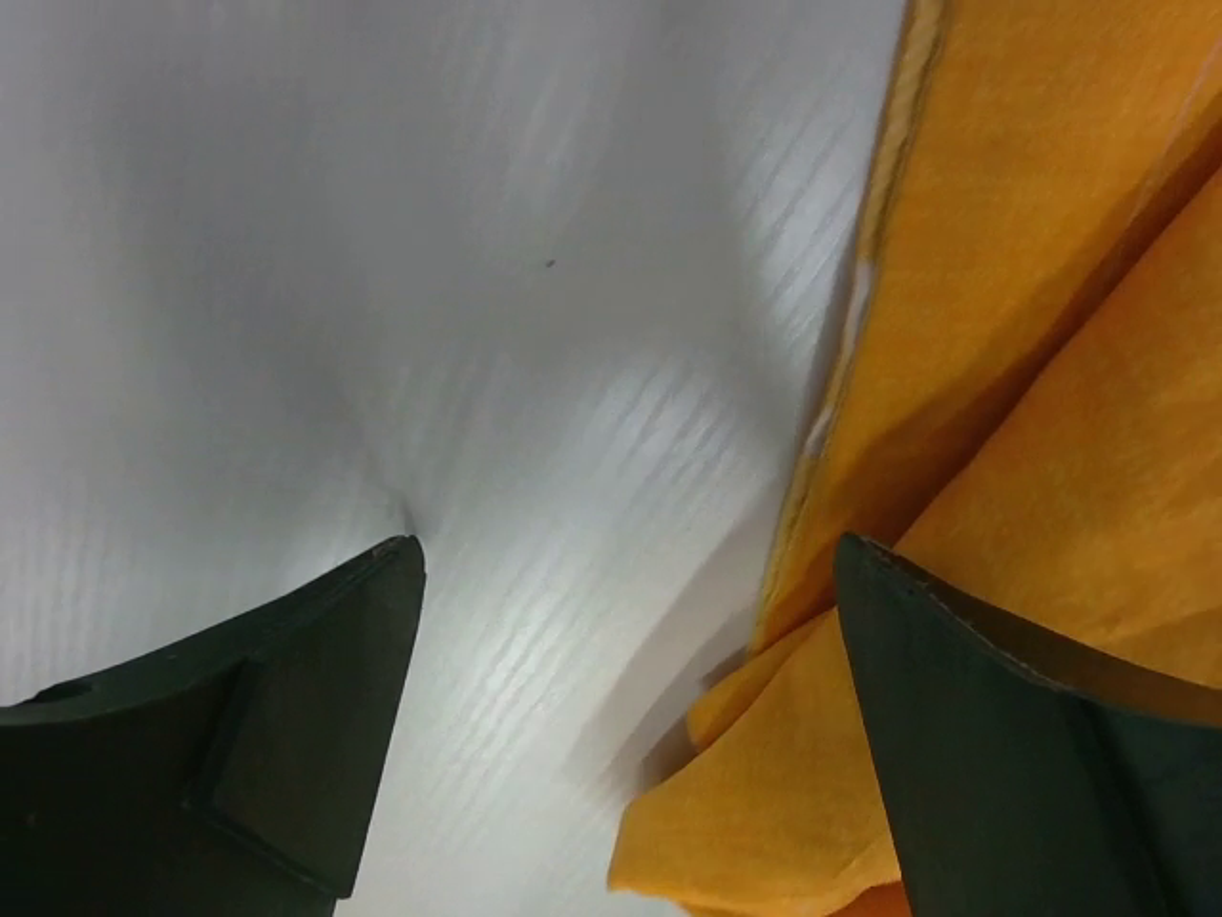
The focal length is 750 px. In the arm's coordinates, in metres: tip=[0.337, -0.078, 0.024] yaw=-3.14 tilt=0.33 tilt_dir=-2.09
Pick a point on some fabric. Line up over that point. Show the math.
Fabric: pixel (1020, 415)
Where the gripper would land: (617, 525)
Offset right in the image ≈ 0.071 m
Offset up in the image ≈ 0.030 m
Image right, in the arm's axes = (cos(yaw), sin(yaw)) = (cos(-3.14), sin(-3.14)) = (-1.000, -0.002)
Image up, in the arm's axes = (-sin(yaw), cos(yaw)) = (0.002, -1.000)
Move = offset right * image right + offset up * image up = 0.071 * (-1.000, -0.002) + 0.030 * (0.002, -1.000) = (-0.071, -0.030) m
Target = tip + move = (0.337, -0.078) + (-0.071, -0.030) = (0.266, -0.108) m
Distance to move = sqrt((-0.071)^2 + (-0.030)^2) = 0.077 m
Lined up to begin with (within 0.02 m)? 0.077 >= 0.02, so no
